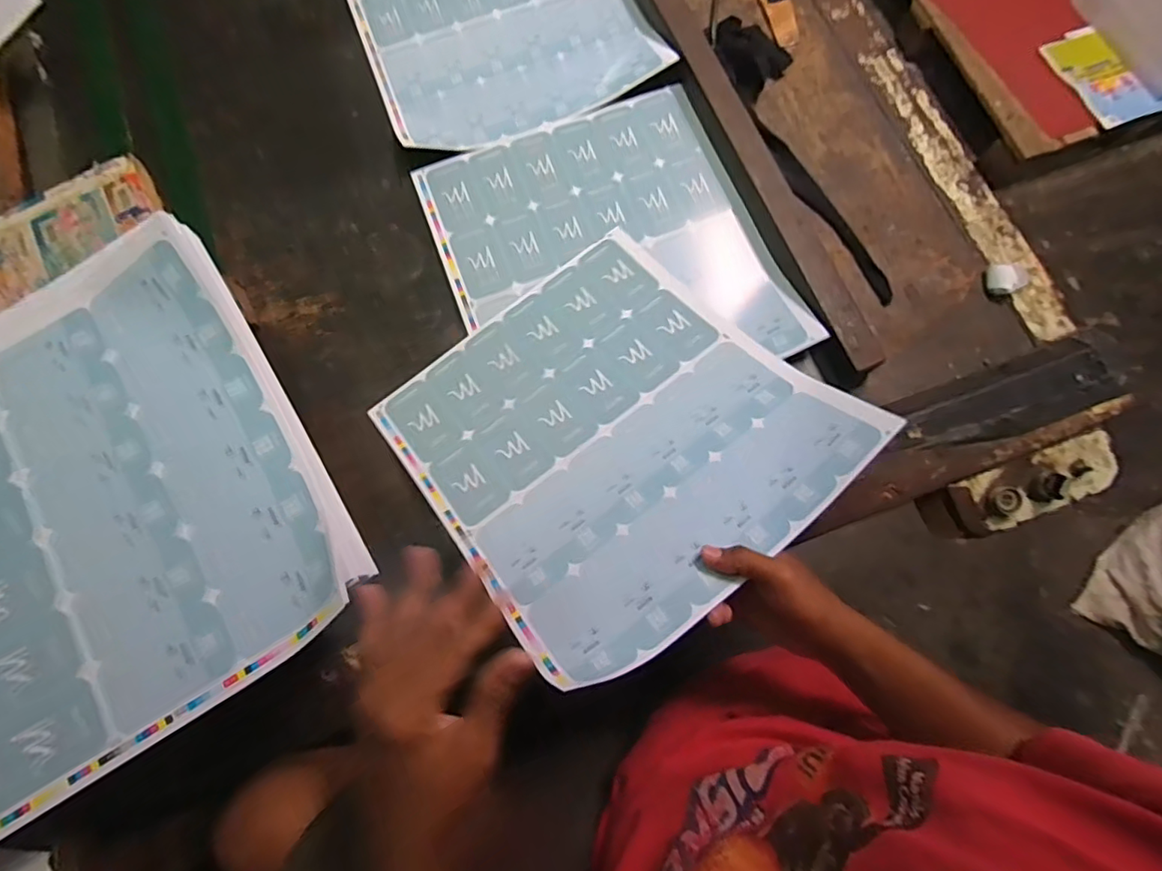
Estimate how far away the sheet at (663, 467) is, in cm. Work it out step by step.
Opposite edges: (548, 682), (902, 418)
Actual size ≈ 43.4 cm
Size in the image = √((902 − 548)² + (682 − 418)²) = 442 px
Focal length ≈ 550 px
Depth = focal length × actual size / size in the image = 550 × 43.4 / 442 = 54.0 cm
